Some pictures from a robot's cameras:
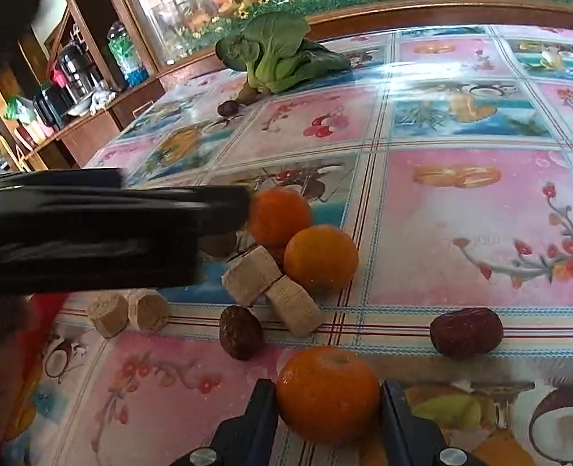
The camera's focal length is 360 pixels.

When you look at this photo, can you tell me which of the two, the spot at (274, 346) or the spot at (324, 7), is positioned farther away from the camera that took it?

the spot at (324, 7)

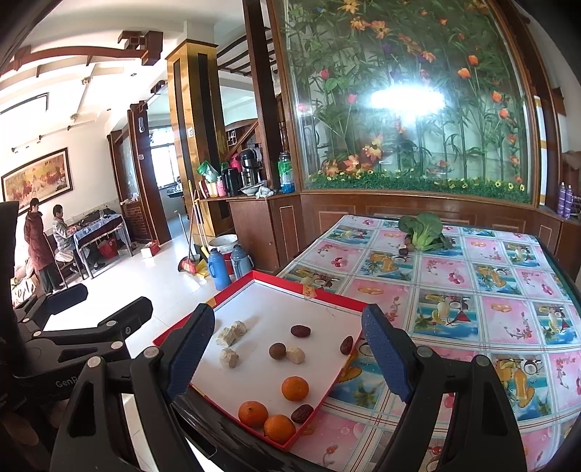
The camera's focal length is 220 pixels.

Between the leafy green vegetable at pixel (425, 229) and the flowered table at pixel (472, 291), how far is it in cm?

21.1cm

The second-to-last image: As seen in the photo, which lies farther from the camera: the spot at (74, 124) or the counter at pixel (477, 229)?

the spot at (74, 124)

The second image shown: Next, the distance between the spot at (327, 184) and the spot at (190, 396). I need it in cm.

146.1cm

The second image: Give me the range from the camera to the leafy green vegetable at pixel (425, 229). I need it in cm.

48.7cm

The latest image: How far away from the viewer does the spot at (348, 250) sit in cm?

56.8cm

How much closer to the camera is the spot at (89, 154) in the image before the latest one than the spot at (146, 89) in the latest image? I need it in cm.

64.4cm

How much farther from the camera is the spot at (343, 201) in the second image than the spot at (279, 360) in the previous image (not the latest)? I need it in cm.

128.0cm

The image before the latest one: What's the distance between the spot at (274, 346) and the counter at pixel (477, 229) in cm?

11.1cm

